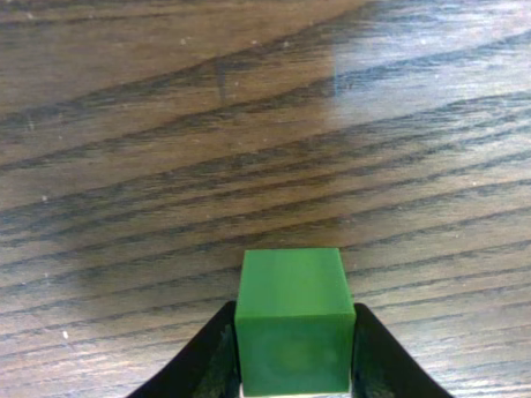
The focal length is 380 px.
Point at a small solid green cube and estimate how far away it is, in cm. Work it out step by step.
Position in the image: (294, 314)
Edges: (235, 324), (354, 319)
Size in the image = √((354 - 235)² + (324 - 319)²) = 119 px
Real size ≈ 2.6 cm
Depth = focal length · real size / size in the image = 380 · 2.6 / 119 = 8.3 cm
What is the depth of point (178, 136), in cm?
8.9
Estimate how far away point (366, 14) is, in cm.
8.0
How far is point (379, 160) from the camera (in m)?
0.094
